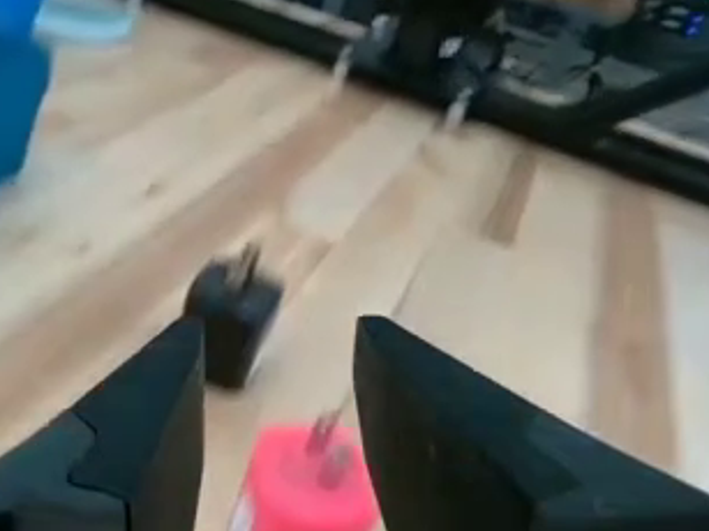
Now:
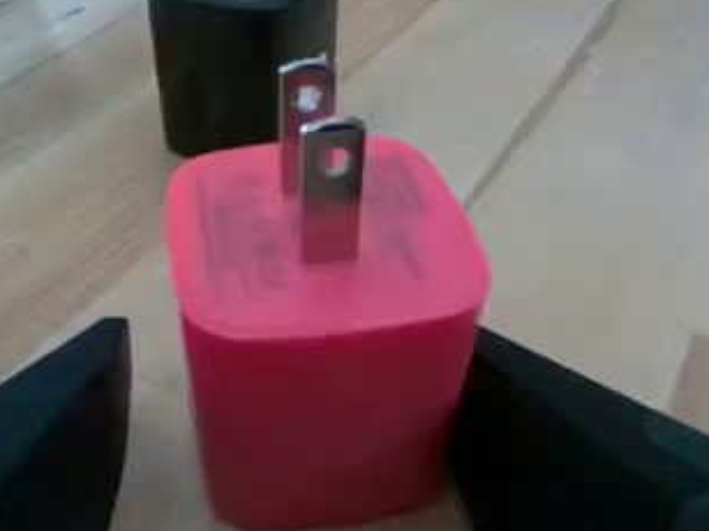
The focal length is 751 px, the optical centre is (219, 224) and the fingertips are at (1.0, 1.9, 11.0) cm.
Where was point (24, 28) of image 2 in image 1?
[56, 260]
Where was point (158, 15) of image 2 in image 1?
[202, 310]
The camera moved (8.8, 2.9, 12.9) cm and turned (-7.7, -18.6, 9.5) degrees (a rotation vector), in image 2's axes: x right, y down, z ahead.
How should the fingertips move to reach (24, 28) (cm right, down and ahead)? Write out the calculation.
Same point in image 1: (56, 260)
Lens distortion: small
Corrected for the turn = (56, 260) rotated by (7.7, 18.6, -9.5) degrees = (301, 165)
Shift in x = 301 - 24 = 277 px
Pixels from centre = 301 - 219 = 82 px
Depth = (focal length · move right - pixels from centre · move ahead) / shift = (751 · 8.8 - 82 · 12.9) / 277 = (6608.8 - 1057.8) / 277 = 5551 / 277 = 20.0 cm
Right of the camera = (x - centre x) · depth / focal length = (24 - 219) · 20.0 / 751 = -5.2 cm
Down from the camera = (y - centre y) · depth / focal length = (28 - 224) · 20.0 / 751 = -5.2 cm
Offset = (right, down, depth) - fingertips = (-5.2, -5.2, 20.0) - (1.0, 1.9, 11.0) = (-6.2, -7.1, 9.0) cm
Would closing now pinch that exact spot? no
